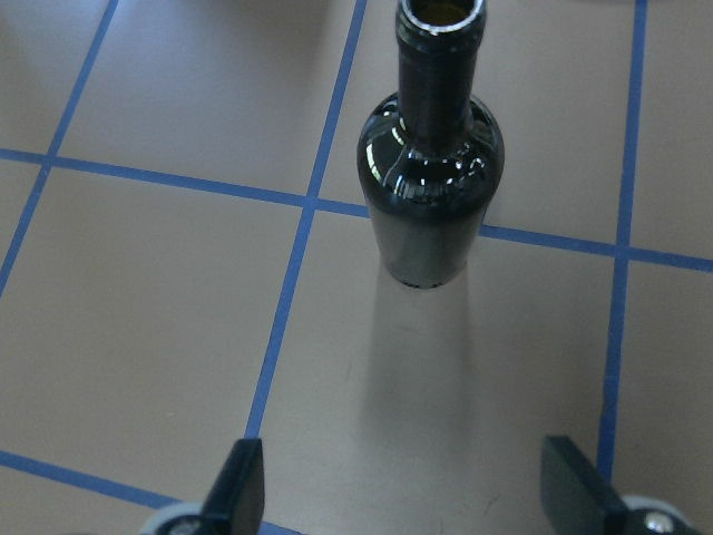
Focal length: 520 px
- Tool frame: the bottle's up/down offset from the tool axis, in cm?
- 10.2 cm up
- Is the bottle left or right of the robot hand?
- Right
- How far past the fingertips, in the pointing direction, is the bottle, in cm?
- 7.4 cm
